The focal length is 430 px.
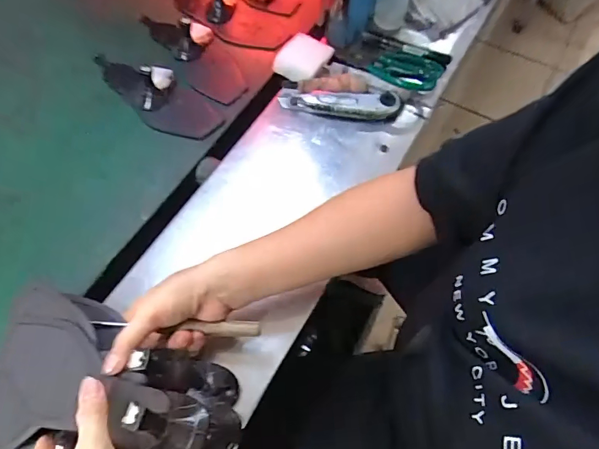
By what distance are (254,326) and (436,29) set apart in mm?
521

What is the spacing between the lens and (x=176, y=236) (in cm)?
51.2

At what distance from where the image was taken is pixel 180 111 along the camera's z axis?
0.601m

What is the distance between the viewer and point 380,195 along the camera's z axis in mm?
393

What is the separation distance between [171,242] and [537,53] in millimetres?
1850

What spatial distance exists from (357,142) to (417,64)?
14.5cm

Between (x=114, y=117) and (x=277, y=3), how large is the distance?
1.035 ft

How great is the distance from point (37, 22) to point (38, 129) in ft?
0.740

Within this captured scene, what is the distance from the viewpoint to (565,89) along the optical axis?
27.3 centimetres

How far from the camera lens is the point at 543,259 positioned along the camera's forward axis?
0.255m

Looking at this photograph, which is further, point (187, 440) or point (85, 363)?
point (85, 363)

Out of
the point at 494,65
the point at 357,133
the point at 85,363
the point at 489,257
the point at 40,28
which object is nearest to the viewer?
the point at 489,257

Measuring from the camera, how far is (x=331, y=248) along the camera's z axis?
0.398 metres

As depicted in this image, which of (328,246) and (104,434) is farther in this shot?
(328,246)

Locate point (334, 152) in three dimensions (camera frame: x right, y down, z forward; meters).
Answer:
(0.046, -0.095, 0.563)

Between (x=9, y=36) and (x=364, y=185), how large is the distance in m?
0.650

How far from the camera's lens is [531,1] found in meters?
1.632

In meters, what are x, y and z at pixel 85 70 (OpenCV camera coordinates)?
(-0.331, -0.239, 0.663)

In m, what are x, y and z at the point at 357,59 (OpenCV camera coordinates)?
(0.082, -0.237, 0.614)

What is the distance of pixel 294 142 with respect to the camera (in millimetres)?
573

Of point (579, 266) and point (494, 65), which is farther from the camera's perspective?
point (494, 65)

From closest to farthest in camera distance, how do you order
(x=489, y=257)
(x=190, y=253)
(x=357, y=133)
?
1. (x=489, y=257)
2. (x=190, y=253)
3. (x=357, y=133)

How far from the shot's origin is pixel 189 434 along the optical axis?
1.019 feet
